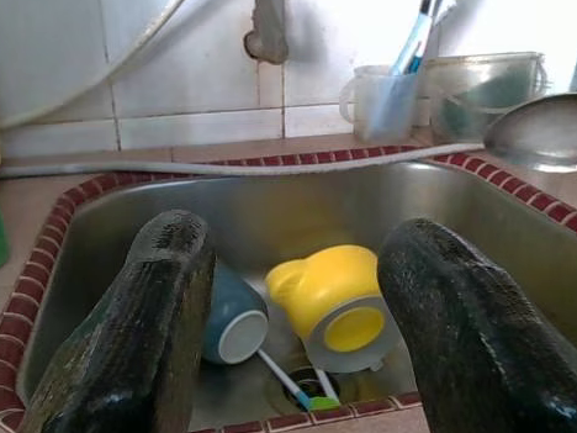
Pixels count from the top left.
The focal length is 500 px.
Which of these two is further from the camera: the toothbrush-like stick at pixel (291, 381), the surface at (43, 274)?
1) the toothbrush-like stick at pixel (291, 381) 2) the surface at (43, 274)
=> 1
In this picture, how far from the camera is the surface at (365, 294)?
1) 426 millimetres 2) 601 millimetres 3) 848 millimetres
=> 1
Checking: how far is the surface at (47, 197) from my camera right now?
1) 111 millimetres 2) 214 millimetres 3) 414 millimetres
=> 3
